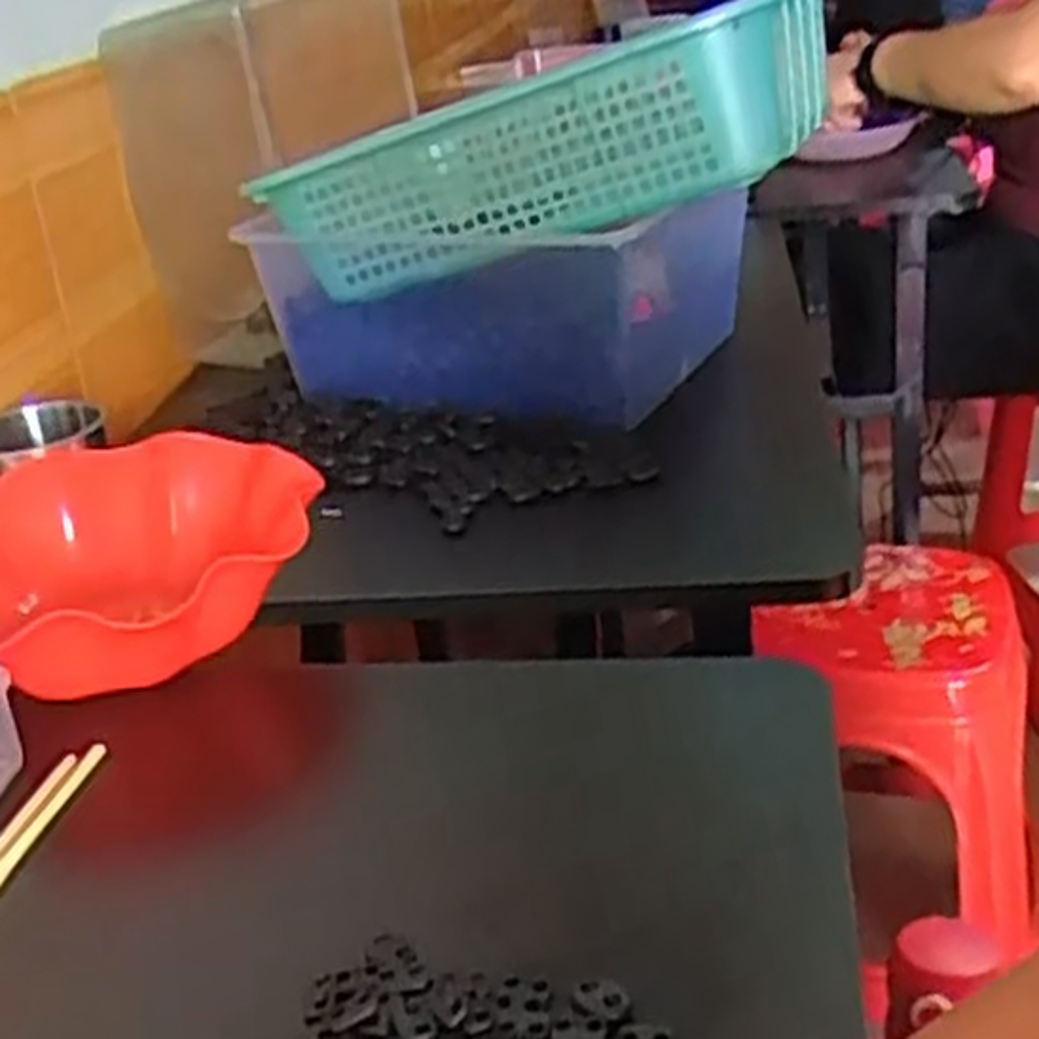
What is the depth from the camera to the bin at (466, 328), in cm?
97.7
